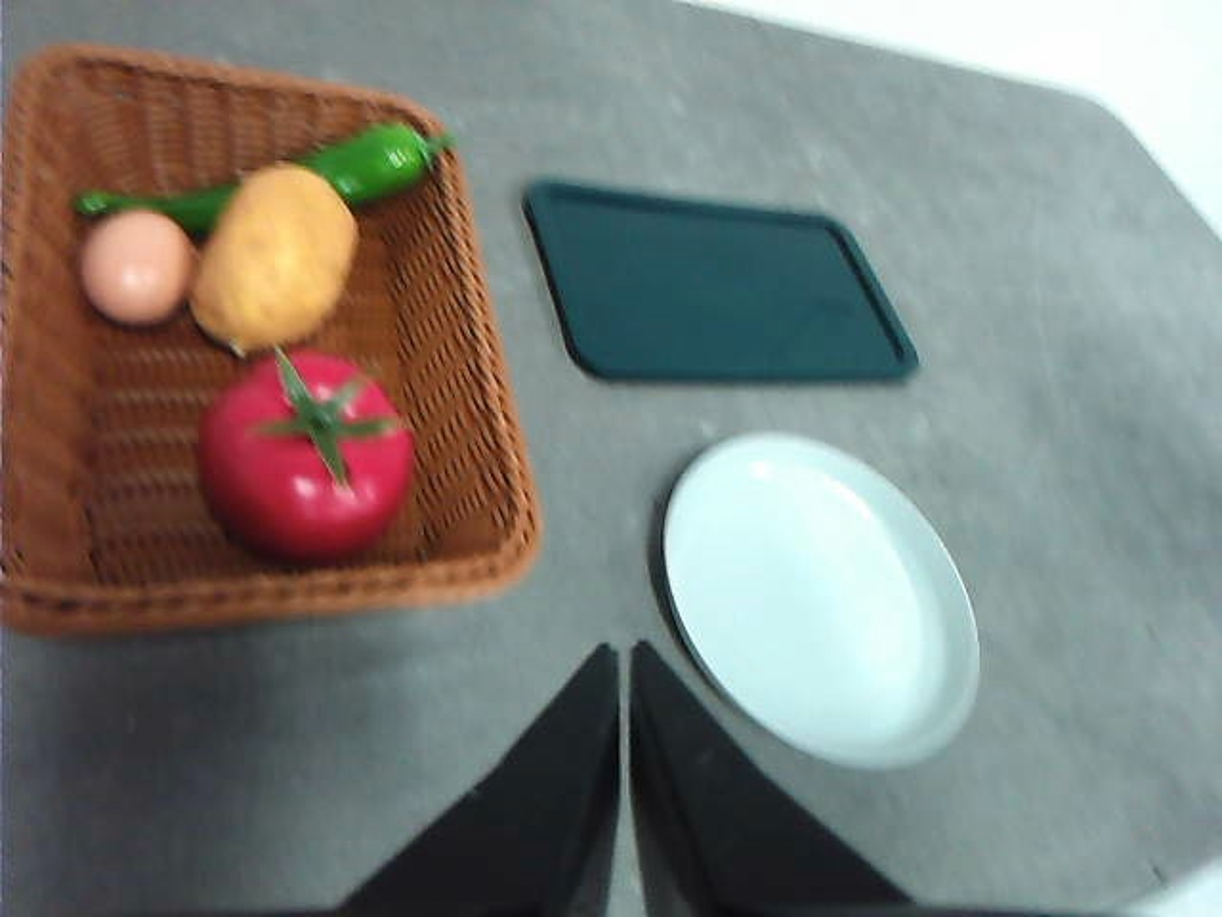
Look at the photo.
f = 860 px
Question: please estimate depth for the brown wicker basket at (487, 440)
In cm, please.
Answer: 37.9 cm

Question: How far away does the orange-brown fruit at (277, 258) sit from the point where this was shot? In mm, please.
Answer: 366 mm

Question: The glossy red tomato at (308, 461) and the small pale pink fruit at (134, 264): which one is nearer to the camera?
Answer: the glossy red tomato

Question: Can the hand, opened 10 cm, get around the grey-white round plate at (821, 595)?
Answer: no

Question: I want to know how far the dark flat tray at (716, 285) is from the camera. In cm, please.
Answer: 58.4 cm

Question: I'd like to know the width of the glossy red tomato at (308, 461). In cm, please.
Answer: 7.7 cm

